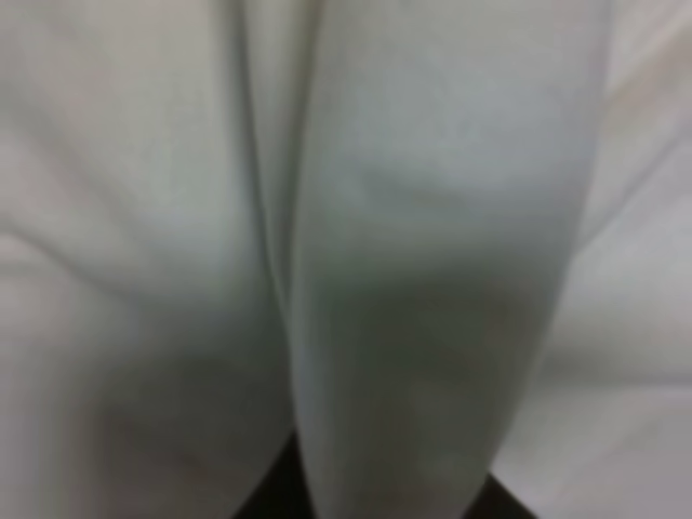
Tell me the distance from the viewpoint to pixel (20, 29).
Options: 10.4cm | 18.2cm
10.4cm
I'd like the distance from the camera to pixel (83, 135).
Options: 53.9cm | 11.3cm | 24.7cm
11.3cm
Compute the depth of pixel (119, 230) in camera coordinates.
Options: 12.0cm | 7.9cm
12.0cm
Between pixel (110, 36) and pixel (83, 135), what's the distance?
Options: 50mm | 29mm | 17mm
17mm
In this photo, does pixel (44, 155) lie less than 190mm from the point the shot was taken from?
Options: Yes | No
Yes
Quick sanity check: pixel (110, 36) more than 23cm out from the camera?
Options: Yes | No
No
